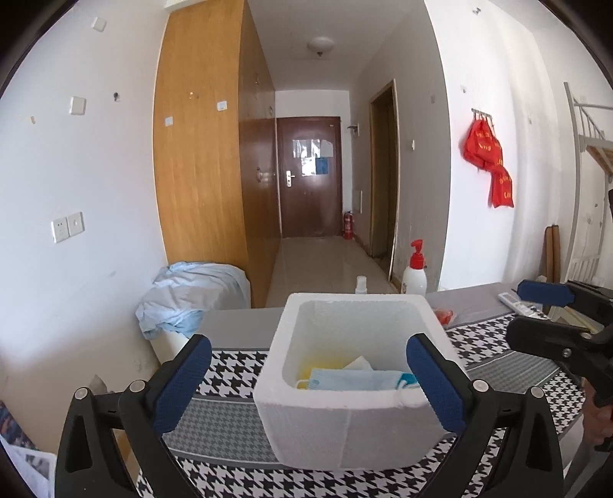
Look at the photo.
Prompt: Could you work out the distance between the surface at [419, 285] and the surface at [330, 292] in feet?
Response: 5.9 ft.

Prompt: How far does the surface at [330, 292] lie from the point of view of this shot in feet?
Response: 7.2 ft.

Prompt: What's the range from the camera to the surface at [419, 285] in feet?
Response: 1.3 ft.

Prompt: What's the depth of the surface at [139, 151] in this frame in feet?
Response: 3.2 ft.

Prompt: Does the surface at [368, 69] appear deeper in the image than the surface at [256, 131]? (Y/N)
Response: Y.

Prompt: checking depth order, the surface at [396, 129] or the surface at [394, 187] nearer the camera?
Response: The surface at [396, 129].

Prompt: Measure how far the surface at [396, 129] and the surface at [368, 69] are from each other. Use feet.
Response: 4.0 ft.

